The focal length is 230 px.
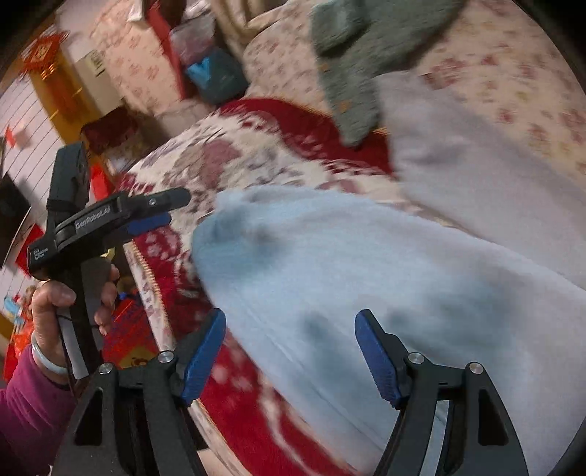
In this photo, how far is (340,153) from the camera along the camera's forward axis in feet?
1.375

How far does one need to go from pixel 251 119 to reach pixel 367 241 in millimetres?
444

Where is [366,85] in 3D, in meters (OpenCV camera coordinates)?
(0.141, -0.307, 0.312)

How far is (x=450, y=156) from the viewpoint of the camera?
0.219 m

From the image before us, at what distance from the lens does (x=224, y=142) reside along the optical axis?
44.3cm

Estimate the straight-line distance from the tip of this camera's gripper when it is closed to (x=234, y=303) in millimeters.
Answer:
94

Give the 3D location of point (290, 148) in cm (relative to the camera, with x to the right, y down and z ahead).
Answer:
(0.1, -22.8, 45.9)

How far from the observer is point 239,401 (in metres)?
0.166

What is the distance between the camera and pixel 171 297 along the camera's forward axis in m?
0.290

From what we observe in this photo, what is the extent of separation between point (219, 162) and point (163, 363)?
438 millimetres

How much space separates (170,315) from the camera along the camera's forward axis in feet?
0.891

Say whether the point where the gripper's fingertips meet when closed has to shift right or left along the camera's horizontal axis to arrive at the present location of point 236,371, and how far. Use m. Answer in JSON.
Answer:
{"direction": "left", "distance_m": 0.050}

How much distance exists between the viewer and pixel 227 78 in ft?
2.342

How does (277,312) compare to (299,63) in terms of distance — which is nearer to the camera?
(277,312)

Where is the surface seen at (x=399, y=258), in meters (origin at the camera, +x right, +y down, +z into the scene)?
(0.098, 0.005, 0.183)

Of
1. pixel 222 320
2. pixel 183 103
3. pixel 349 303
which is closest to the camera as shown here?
pixel 222 320

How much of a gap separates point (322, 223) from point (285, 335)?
11.8 centimetres

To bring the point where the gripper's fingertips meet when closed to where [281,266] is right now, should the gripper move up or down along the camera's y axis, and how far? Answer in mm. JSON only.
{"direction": "up", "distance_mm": 23}

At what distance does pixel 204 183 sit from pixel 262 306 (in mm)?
323

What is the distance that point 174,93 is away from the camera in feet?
3.116

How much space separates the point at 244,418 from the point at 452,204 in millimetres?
329

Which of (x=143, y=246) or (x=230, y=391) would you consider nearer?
(x=230, y=391)

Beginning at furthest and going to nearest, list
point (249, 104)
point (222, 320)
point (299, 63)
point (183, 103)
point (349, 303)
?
point (183, 103), point (249, 104), point (299, 63), point (349, 303), point (222, 320)

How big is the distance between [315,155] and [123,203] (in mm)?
400

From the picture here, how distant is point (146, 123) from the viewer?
1.072 m

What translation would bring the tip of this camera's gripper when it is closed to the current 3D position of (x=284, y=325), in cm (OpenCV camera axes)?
(-0.6, 2.3, 5.0)
